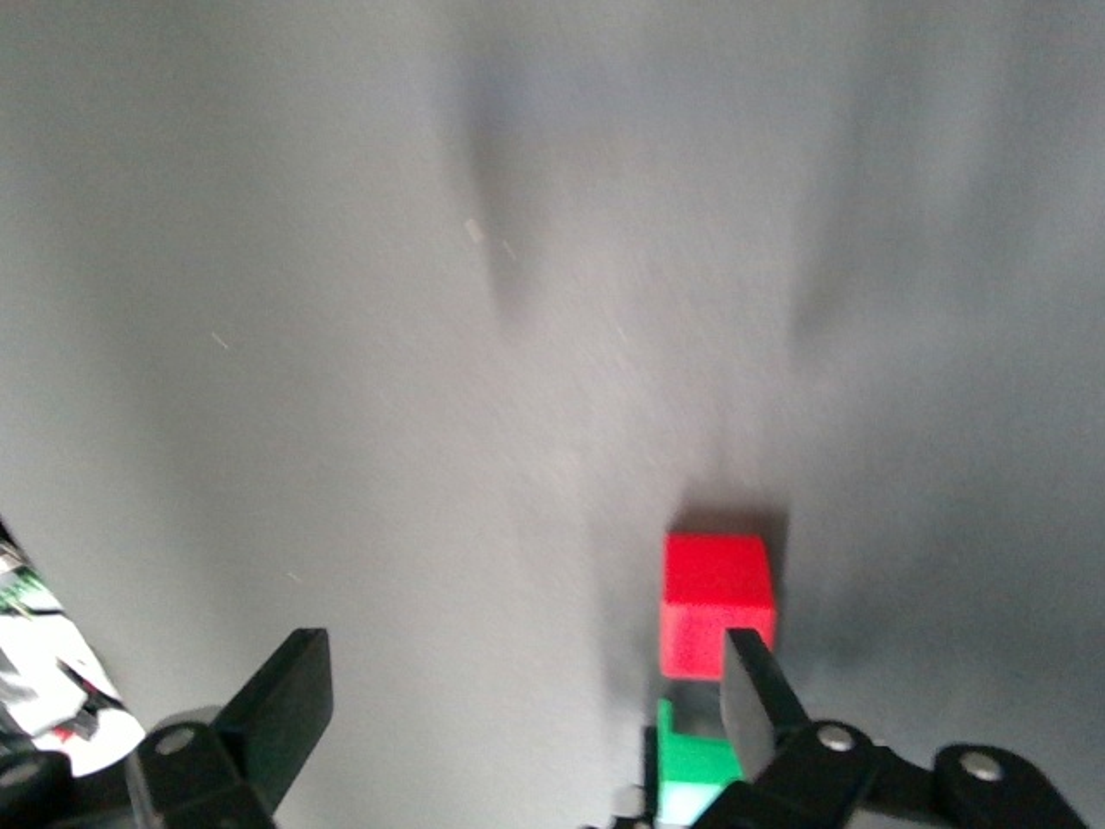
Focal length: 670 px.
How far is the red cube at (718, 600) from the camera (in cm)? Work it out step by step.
True size ≈ 4.6 cm
Edges: (716, 680), (720, 536)
Apparent size = √((720 - 716)² + (680 - 536)²) = 144 px
Depth = focal length × true size / apparent size = 670 × 4.6 / 144 = 21.4 cm
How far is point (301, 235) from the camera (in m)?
0.210
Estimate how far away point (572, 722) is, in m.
0.300
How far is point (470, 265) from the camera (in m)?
0.204
